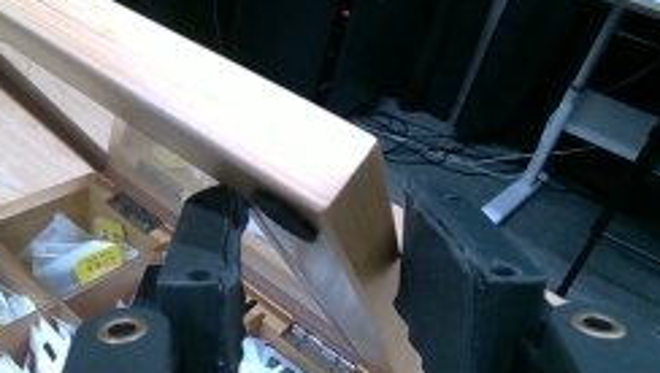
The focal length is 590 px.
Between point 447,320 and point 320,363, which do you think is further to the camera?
point 320,363

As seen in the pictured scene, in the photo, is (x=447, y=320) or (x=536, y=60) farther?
(x=536, y=60)

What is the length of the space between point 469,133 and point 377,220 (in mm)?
2250

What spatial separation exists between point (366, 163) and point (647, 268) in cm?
212.1

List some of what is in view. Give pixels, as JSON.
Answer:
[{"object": "raised lid", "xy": [109, 39]}]

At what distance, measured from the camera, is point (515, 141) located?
2296 mm

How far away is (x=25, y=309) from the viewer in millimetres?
265

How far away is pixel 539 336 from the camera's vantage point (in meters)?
0.07

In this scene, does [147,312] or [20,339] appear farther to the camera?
[20,339]

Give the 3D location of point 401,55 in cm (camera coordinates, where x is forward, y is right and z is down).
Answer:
(221.3, 25.9, -48.5)

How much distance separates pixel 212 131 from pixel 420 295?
0.134 feet

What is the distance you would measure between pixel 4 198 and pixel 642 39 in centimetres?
185.8

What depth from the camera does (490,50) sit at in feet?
6.86

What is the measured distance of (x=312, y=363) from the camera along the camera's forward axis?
279mm

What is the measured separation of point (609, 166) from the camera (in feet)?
6.99

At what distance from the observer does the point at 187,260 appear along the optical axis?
0.246 ft

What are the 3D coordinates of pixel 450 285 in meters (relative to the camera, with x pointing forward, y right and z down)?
(0.082, 0.016, 0.013)

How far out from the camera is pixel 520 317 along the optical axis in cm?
7.5
